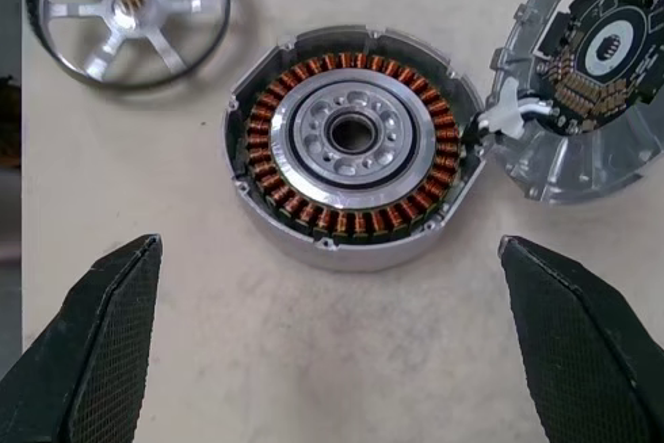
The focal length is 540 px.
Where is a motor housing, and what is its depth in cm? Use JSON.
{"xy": [354, 141], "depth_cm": 19.1}
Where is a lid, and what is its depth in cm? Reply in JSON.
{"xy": [605, 54], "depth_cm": 14.5}
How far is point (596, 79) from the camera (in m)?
0.15
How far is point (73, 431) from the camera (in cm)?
6.2
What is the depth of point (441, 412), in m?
0.17
